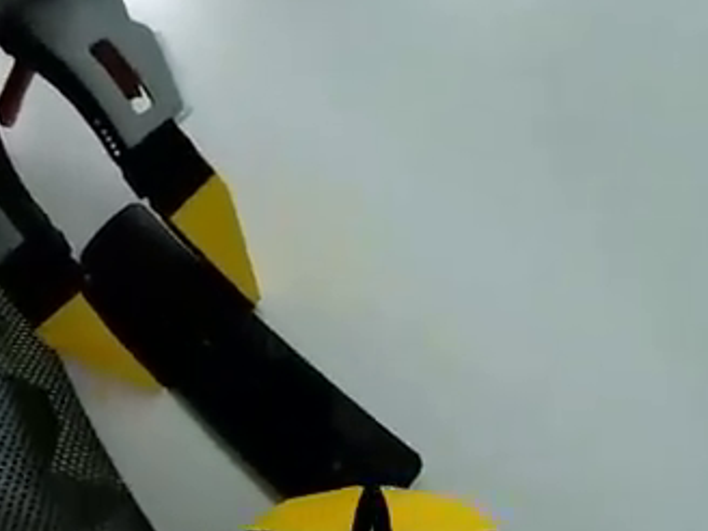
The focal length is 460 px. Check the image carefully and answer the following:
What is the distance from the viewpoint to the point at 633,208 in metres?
0.180

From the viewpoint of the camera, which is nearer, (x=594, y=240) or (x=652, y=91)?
(x=594, y=240)

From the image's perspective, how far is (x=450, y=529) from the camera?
7.9cm

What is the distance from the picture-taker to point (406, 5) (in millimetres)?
251

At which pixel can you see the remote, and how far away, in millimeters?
[236, 359], 143 millimeters

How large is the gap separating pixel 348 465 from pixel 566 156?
16.5cm

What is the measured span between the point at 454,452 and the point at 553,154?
140 millimetres

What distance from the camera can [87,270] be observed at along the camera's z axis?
0.523 ft

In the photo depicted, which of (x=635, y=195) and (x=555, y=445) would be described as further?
(x=635, y=195)

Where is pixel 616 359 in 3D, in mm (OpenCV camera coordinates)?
(99, 35, 150)

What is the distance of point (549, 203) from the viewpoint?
181 mm

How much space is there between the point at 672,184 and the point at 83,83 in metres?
0.251

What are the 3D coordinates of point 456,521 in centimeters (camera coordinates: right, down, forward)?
(2.1, 5.3, 8.3)

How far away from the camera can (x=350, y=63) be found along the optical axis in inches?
8.86

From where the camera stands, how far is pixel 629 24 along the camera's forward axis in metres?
0.250

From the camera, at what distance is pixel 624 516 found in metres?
0.123

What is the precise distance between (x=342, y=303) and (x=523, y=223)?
0.081 m

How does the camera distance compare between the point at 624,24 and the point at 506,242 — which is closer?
the point at 506,242
